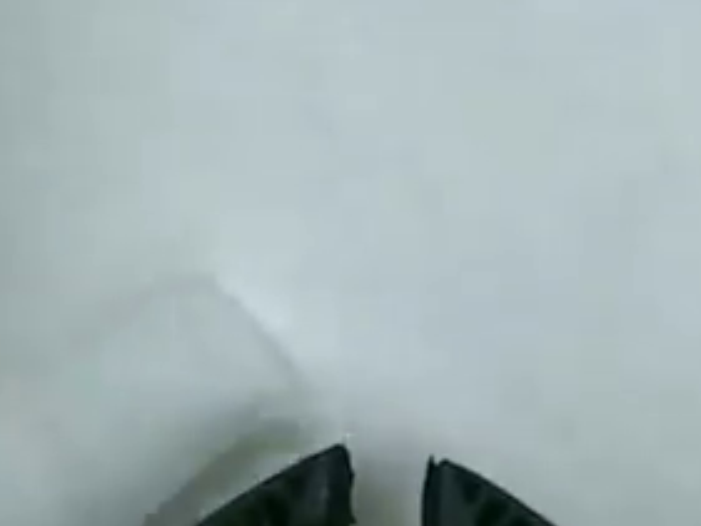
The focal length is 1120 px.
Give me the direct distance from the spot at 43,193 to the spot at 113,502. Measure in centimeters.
4.1 centimeters.
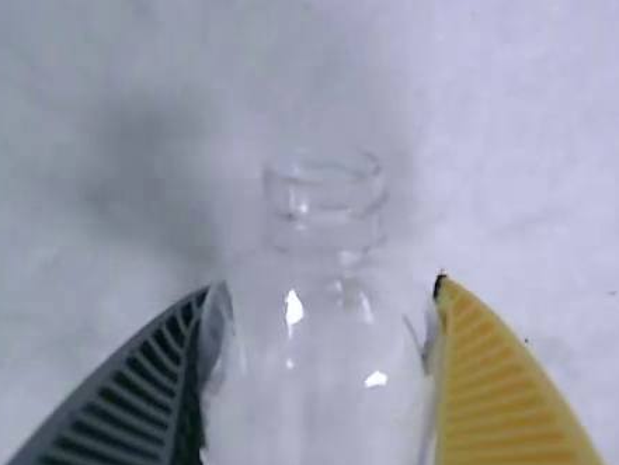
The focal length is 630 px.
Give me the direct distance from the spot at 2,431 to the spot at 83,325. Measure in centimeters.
2.9 centimeters.
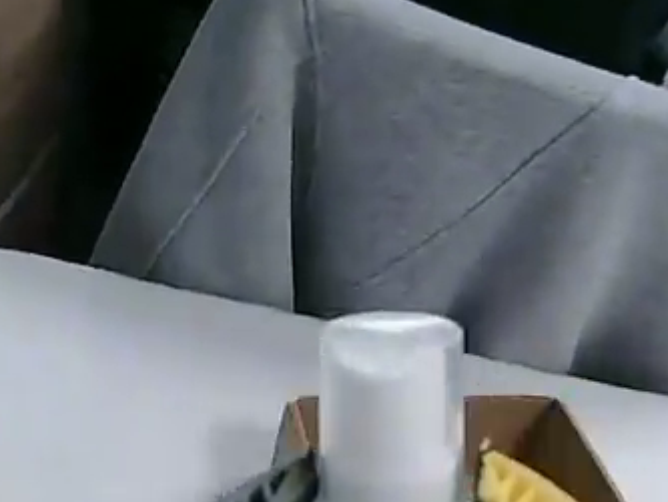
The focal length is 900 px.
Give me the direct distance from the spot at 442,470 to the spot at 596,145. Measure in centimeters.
38.2 centimeters.
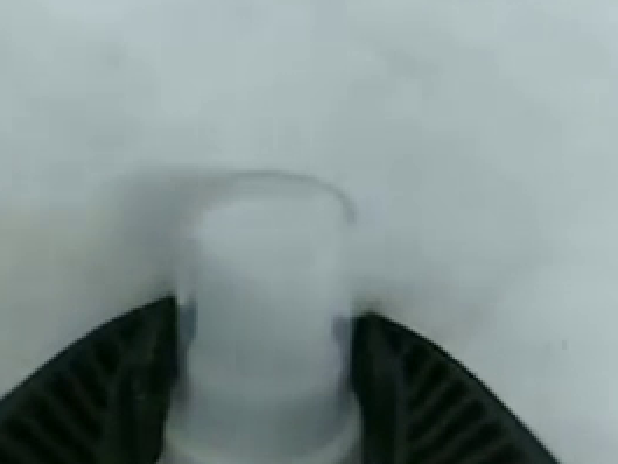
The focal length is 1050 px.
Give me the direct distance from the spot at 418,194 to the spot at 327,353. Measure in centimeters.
2.6 centimeters.
